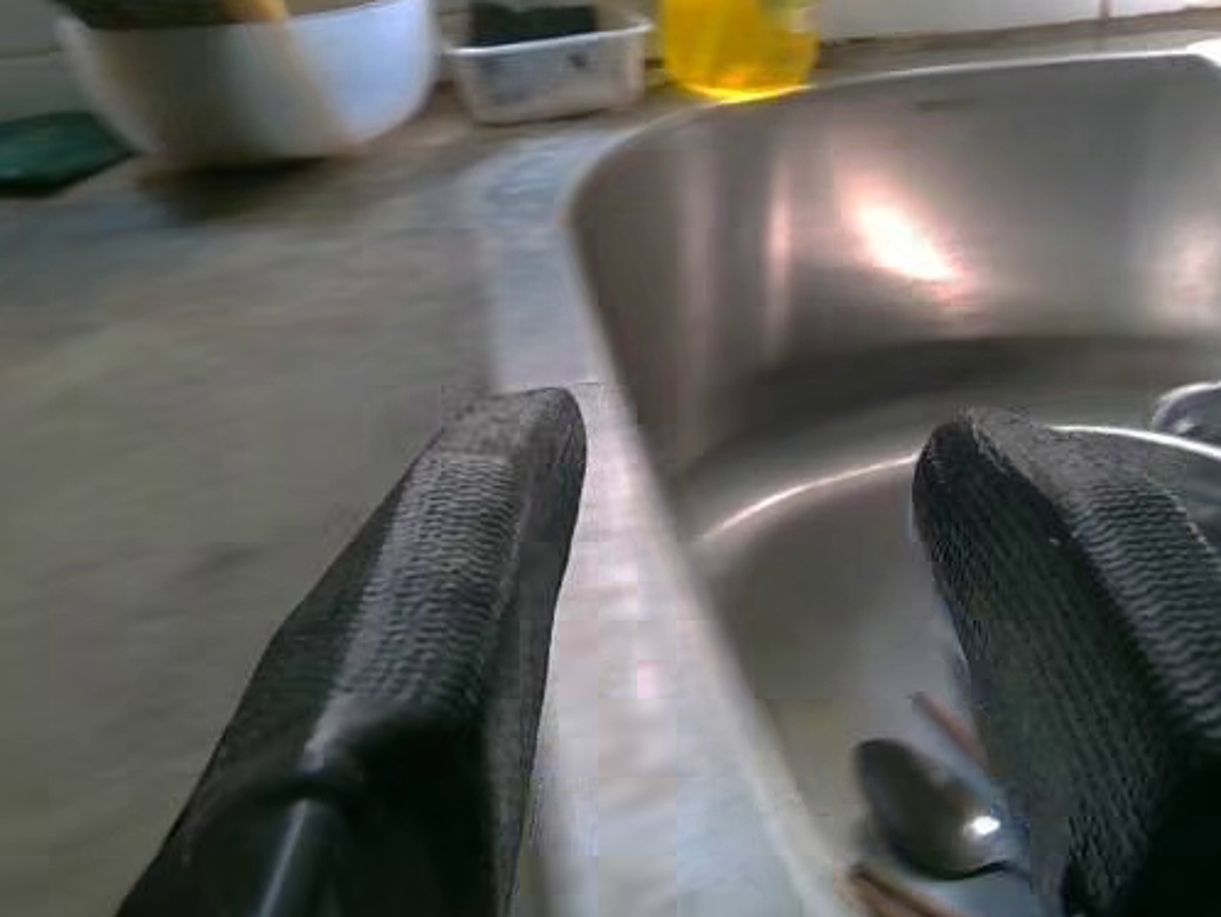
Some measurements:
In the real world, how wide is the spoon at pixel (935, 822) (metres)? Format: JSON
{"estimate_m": 0.033}
